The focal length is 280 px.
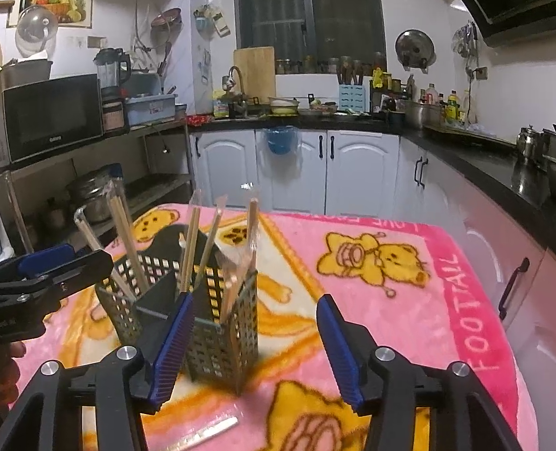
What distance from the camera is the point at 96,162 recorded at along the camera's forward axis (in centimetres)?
128.9

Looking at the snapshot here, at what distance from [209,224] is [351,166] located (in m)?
1.062

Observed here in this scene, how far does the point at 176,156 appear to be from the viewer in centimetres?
166.5

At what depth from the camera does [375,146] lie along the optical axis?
1399 mm

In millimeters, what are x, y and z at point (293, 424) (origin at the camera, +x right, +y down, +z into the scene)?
(21, 202, 225)

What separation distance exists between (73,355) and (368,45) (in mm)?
2279

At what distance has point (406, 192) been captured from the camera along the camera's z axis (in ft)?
4.096

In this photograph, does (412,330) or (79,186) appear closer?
(412,330)

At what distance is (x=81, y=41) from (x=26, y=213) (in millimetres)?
989

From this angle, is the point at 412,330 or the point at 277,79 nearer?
the point at 412,330

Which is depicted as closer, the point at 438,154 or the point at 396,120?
the point at 438,154

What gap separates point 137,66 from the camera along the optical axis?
4.765 ft

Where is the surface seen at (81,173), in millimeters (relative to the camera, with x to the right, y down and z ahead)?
(-1057, -296, 1192)

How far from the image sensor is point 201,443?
20.0 centimetres

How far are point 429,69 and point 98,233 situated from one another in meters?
2.258

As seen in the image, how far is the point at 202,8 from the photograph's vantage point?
153.4 centimetres

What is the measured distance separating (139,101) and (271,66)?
3.504 ft

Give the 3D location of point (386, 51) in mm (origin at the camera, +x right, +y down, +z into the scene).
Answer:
(812, -1258, 1588)

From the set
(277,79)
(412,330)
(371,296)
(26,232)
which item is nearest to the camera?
(412,330)

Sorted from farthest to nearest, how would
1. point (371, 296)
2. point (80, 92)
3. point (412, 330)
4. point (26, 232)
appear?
1. point (80, 92)
2. point (26, 232)
3. point (371, 296)
4. point (412, 330)

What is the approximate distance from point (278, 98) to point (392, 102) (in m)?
0.782

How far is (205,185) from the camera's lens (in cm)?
173.9

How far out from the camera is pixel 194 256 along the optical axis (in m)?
0.277
